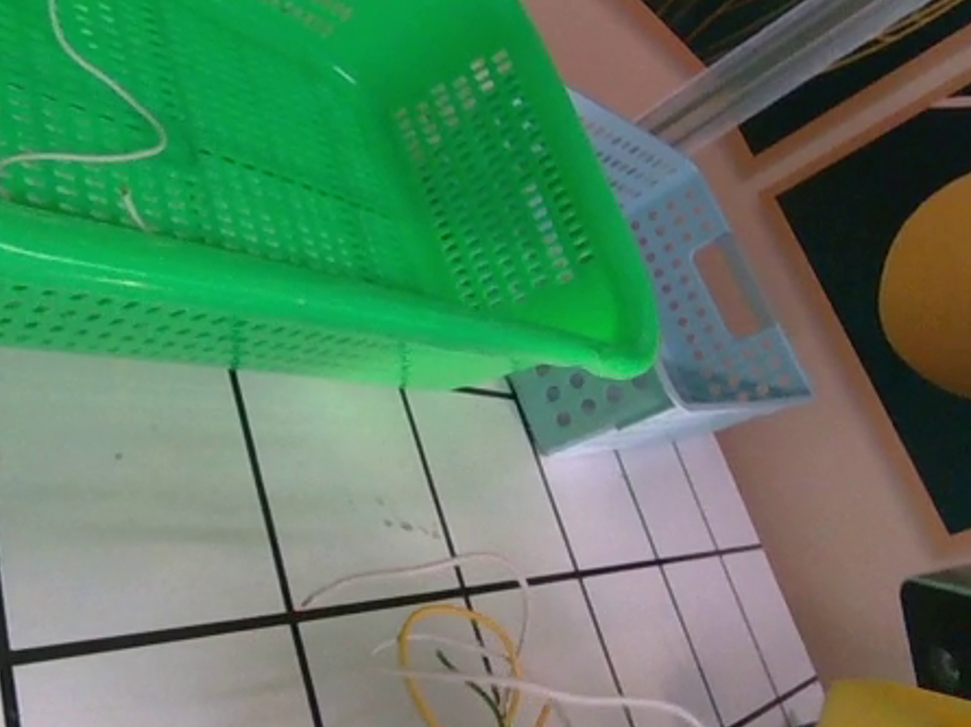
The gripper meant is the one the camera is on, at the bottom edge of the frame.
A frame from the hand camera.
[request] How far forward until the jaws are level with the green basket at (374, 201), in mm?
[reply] Approximately 375 mm.
